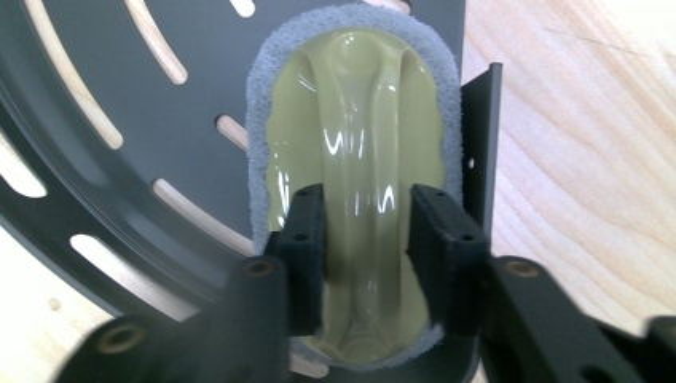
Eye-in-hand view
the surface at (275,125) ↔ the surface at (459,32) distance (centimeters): 9.1
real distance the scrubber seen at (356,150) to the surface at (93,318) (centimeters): 15.4
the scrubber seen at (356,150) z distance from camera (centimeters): 9.3
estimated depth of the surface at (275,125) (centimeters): 10.9
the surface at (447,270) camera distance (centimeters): 7.5
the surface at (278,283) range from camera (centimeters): 6.5
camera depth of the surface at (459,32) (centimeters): 14.4
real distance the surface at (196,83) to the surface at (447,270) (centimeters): 12.8
